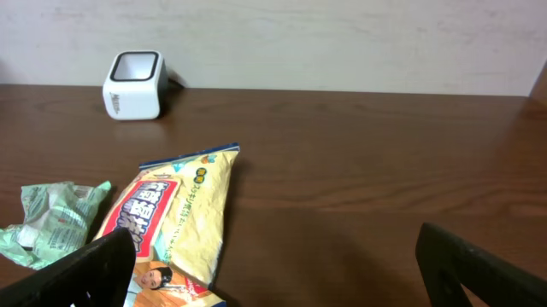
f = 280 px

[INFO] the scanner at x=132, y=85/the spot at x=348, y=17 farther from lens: spot at x=348, y=17
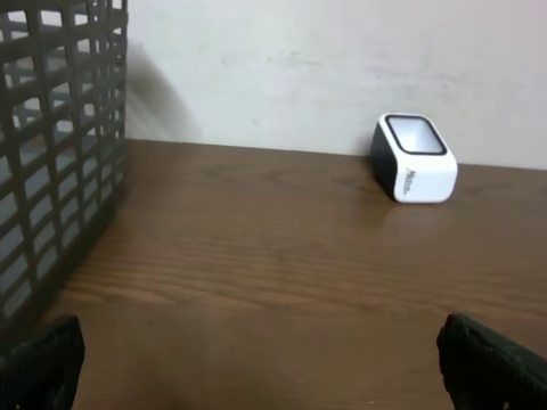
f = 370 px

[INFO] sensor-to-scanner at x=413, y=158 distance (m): 0.474
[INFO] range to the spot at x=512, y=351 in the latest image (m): 0.073
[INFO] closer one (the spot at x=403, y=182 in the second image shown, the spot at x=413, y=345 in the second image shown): spot at x=413, y=345 in the second image shown
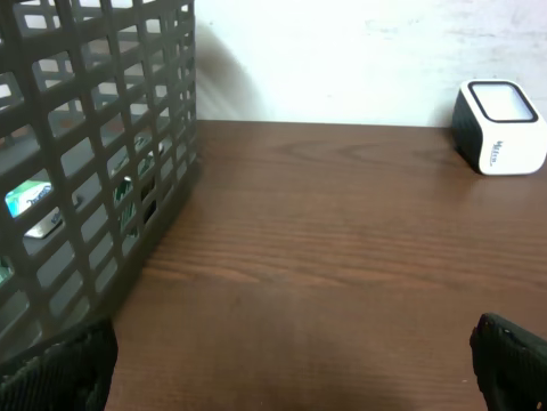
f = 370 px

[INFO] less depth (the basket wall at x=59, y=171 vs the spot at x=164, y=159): basket wall at x=59, y=171
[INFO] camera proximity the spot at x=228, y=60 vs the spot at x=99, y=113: spot at x=99, y=113
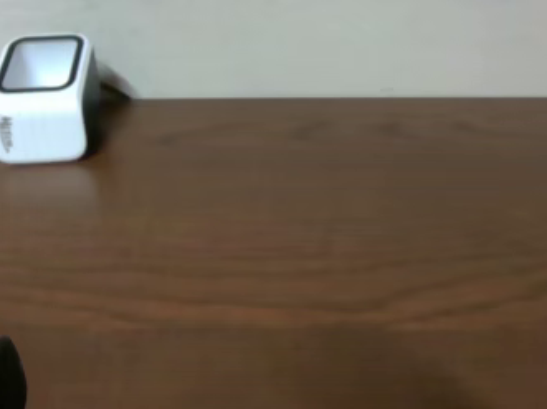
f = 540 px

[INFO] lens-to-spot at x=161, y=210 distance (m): 0.430
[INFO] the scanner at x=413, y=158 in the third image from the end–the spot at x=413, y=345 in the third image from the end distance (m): 0.248
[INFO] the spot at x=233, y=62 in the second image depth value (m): 0.525
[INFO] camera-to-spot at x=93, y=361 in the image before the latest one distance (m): 0.091
